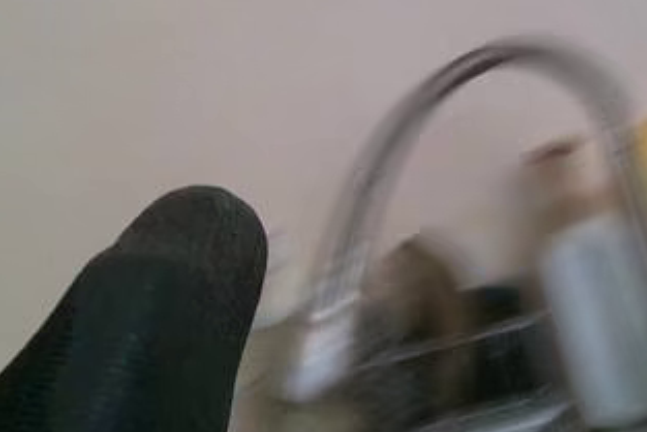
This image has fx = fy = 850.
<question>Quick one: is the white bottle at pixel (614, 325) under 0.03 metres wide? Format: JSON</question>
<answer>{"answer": false}</answer>
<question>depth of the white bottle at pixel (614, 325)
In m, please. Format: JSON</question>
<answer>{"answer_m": 0.512}</answer>
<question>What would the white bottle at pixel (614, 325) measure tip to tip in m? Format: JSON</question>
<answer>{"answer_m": 0.174}</answer>
